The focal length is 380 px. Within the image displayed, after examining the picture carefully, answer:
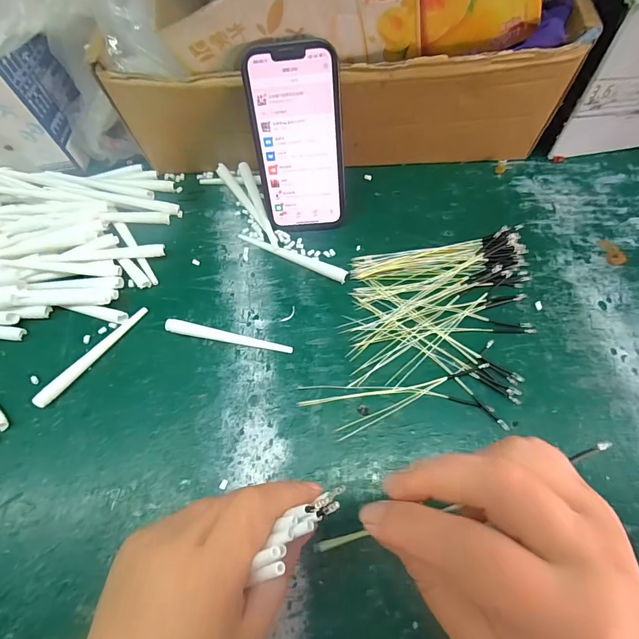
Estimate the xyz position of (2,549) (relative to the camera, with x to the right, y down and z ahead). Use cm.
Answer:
(-22.9, 16.6, 27.4)

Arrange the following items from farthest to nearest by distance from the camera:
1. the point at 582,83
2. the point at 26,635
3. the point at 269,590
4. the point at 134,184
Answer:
the point at 134,184, the point at 582,83, the point at 26,635, the point at 269,590

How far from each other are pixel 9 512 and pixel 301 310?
0.884ft

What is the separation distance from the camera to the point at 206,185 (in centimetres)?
41.9

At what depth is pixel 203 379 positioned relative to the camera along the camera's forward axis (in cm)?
32.1

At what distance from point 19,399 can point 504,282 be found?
0.428 m

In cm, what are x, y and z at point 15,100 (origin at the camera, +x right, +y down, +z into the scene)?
(-27.5, -19.9, 34.5)

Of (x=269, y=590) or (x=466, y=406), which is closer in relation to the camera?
(x=269, y=590)

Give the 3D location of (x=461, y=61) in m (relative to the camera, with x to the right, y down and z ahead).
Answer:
(0.109, -0.198, 0.293)

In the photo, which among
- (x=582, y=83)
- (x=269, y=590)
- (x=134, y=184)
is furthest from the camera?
(x=134, y=184)

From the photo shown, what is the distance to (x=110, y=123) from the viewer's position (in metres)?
0.409

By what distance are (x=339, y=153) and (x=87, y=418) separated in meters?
0.309

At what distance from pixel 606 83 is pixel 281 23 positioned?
0.922ft

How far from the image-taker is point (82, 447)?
0.302m

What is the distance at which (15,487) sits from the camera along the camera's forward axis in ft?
0.958

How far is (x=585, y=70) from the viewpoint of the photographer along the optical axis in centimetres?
32.5

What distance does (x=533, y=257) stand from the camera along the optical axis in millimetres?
350

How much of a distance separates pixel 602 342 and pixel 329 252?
0.244 metres

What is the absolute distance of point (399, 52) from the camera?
1.007 feet

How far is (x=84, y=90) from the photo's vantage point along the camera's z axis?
38.5 cm

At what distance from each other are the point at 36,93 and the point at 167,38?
0.575 feet

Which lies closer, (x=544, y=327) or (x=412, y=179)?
(x=544, y=327)

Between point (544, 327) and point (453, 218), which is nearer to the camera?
point (544, 327)
